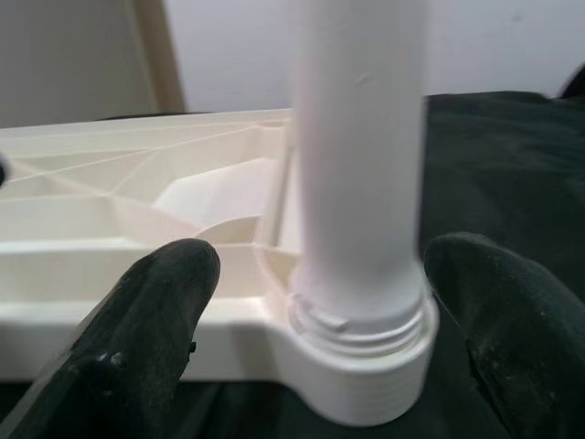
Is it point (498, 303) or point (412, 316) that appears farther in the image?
point (412, 316)

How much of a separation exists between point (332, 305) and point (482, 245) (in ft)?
0.162

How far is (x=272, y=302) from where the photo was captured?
13.8 centimetres

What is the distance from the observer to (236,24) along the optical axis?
53.4 centimetres

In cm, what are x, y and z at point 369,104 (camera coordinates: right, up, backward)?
(2.0, 2.7, -9.0)

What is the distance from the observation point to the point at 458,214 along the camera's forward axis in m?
0.243

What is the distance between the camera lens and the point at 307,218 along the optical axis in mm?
112

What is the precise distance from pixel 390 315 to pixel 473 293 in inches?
1.43

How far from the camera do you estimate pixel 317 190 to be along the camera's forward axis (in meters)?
0.104

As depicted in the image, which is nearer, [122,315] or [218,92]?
[122,315]

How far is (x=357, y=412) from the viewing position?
0.403 feet

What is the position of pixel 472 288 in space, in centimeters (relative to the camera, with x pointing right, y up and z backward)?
(4.0, -1.6, -8.0)

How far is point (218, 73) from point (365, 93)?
530 millimetres

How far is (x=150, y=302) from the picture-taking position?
0.220 ft

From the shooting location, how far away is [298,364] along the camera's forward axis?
0.129m

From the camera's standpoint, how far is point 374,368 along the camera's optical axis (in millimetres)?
114

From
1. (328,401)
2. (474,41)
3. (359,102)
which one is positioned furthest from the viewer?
(474,41)

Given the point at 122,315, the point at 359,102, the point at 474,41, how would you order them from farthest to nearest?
the point at 474,41
the point at 359,102
the point at 122,315

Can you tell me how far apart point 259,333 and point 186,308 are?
0.202ft

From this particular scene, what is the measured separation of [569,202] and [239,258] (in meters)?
0.232

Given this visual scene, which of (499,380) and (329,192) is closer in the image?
(499,380)

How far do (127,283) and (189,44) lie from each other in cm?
57.2

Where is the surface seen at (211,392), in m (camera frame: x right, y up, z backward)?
(-0.030, -0.069, -0.143)
